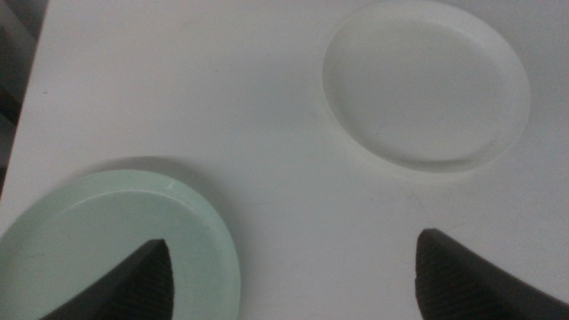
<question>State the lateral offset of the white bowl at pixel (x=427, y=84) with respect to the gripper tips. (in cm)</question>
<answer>right 13.2 cm</answer>
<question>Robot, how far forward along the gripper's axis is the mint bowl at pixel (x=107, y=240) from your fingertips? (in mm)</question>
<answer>173 mm</answer>
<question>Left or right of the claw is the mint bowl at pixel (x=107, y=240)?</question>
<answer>left</answer>
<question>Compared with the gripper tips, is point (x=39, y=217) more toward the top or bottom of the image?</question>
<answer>top</answer>
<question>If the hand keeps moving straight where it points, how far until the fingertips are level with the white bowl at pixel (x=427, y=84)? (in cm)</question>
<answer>28.2 cm</answer>
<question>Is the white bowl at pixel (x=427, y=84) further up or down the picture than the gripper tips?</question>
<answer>up</answer>
